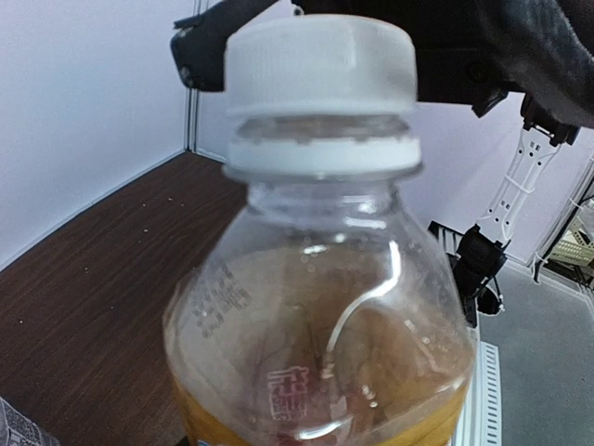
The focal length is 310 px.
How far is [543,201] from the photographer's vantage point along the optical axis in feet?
1.94

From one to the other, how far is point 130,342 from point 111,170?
43.2 centimetres

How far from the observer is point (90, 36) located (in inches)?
16.12

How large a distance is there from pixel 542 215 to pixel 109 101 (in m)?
1.01

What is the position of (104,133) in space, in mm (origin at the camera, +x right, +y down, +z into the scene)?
(-425, -210, 547)

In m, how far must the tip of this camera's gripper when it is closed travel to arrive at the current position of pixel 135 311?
0.39

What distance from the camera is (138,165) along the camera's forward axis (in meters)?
0.69

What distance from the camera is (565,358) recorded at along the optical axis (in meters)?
0.45

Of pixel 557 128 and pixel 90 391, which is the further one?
pixel 557 128

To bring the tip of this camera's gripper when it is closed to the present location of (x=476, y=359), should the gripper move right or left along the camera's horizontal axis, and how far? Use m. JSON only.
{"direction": "right", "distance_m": 0.283}

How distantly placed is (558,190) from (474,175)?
0.22m

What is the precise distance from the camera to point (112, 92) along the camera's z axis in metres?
0.52

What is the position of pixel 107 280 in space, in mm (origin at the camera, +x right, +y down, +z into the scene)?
(-311, 75, 422)

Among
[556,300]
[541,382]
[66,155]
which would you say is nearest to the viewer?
[541,382]

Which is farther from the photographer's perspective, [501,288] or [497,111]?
[501,288]

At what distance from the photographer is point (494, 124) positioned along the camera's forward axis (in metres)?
0.57

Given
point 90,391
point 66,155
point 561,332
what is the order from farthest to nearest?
point 561,332 > point 66,155 > point 90,391

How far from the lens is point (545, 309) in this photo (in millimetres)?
561

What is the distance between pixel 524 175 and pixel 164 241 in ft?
1.99

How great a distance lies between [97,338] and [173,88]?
24.55 inches

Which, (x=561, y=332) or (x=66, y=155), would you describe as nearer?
(x=66, y=155)

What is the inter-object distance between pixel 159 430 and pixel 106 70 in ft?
2.06

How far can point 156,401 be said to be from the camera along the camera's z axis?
30.2 cm

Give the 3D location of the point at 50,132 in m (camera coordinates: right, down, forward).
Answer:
(-0.462, -0.182, 0.418)

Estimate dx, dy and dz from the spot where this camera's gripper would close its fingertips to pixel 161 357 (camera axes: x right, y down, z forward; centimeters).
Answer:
(-18.6, 10.7, 25.9)

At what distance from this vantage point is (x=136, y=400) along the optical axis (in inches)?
11.64

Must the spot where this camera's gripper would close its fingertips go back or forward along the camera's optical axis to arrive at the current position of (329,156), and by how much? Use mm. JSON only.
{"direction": "back", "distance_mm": 47}
